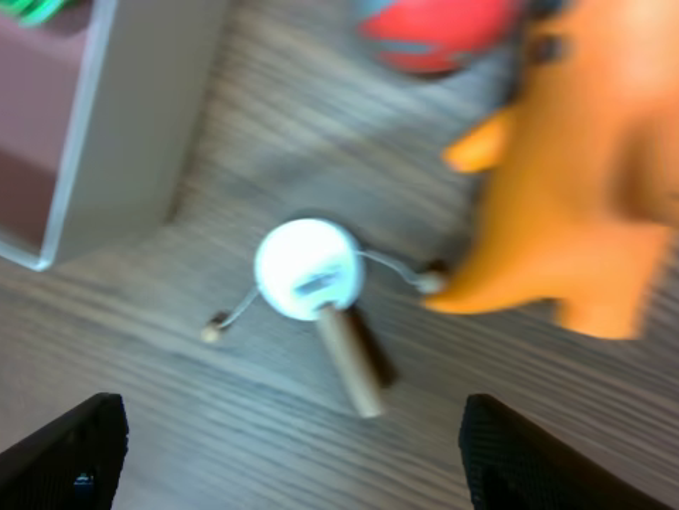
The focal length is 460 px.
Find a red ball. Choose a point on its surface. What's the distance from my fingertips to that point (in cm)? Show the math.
Where the fingertips would meet: pixel (284, 421), depth ≈ 9.5 cm
Red ball: pixel (429, 34), depth ≈ 15.5 cm
Ahead = object depth - fingertip depth = 15.5 - 9.5 = 6.0 cm
Right of the fingertips ≈ 4.9 cm
Down from the fingertips ≈ -10.9 cm
Total distance = √(ahead² + right² + down²) = √(6.0² + 4.9² + (-10.9)²) = 13.4 cm
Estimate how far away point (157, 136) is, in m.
0.185
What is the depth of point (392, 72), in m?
0.205
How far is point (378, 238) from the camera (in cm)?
22.3
